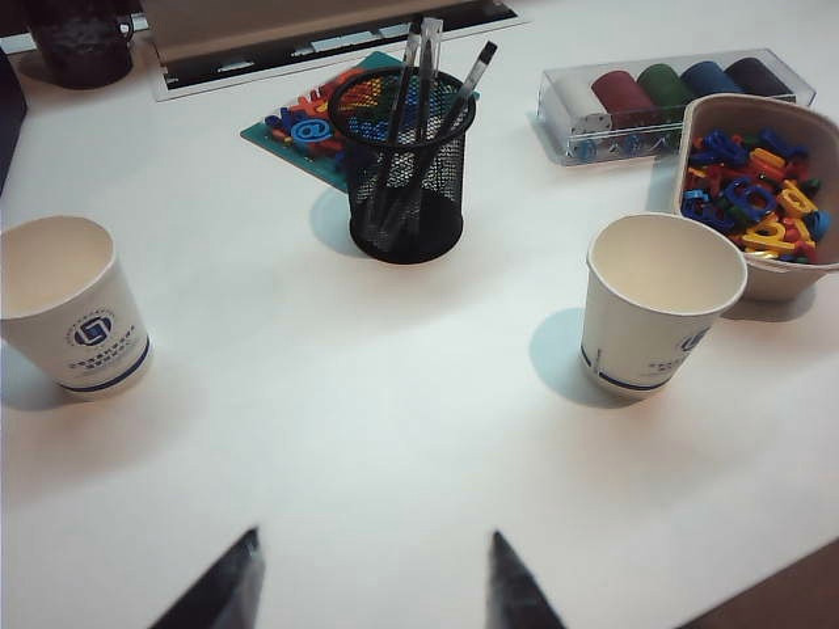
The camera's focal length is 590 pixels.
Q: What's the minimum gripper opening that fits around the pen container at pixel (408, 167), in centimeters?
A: approx. 7.5 cm
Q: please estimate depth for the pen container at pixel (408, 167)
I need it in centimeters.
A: approx. 35.0 cm
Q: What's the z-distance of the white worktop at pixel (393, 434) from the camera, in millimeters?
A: approx. 330 mm
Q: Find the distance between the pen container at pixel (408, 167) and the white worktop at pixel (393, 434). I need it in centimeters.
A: approx. 15.5 cm
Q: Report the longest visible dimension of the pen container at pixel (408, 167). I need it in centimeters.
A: approx. 10.6 cm
